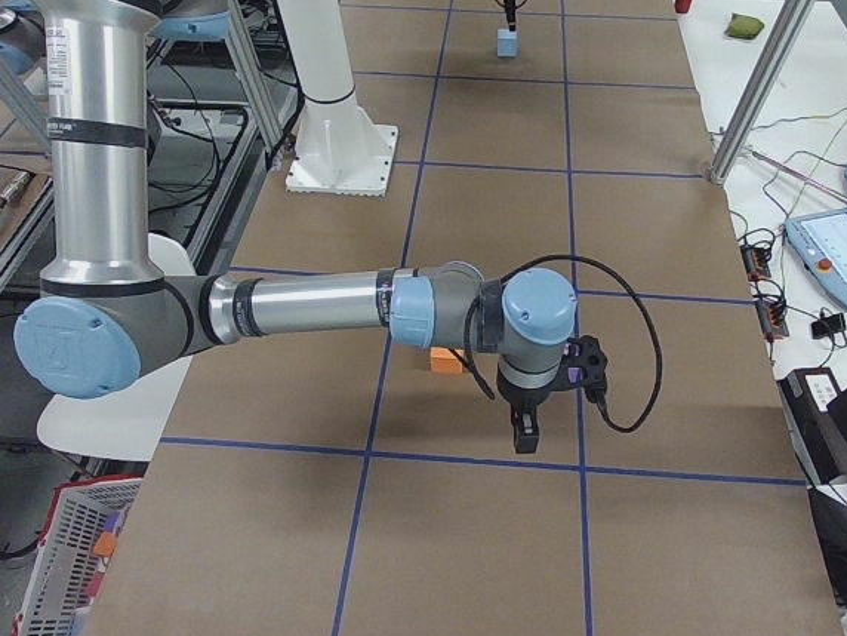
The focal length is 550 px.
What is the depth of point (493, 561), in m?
0.915
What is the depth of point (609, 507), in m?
0.962
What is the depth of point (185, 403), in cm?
107.3
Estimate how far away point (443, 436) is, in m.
1.040
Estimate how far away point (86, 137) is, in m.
0.546
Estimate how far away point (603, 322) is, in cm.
118.8
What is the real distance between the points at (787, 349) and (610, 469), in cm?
57.7
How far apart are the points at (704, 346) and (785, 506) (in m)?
0.333
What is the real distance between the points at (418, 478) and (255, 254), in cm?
66.6
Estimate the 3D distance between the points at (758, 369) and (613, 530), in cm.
46.2
